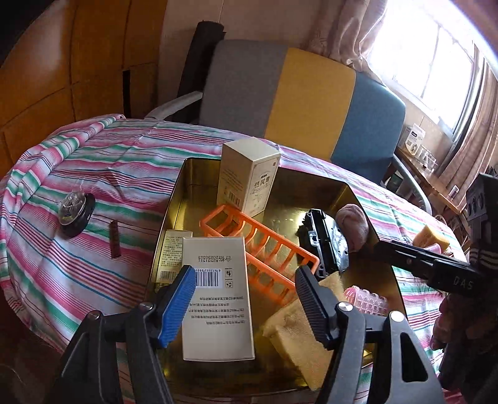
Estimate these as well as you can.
A grasp on the upright cream box at (x=249, y=177) requires a jaw opening of about 68 millimetres.
Between the orange rack and the cream barcode box at (x=217, y=304), the one more in the foreground is the cream barcode box.
From the viewpoint of this photo, the small brown stick is 206 millimetres away.
From the camera's viewpoint, the closer of the upright cream box at (x=249, y=177) and the gold tray is the upright cream box.
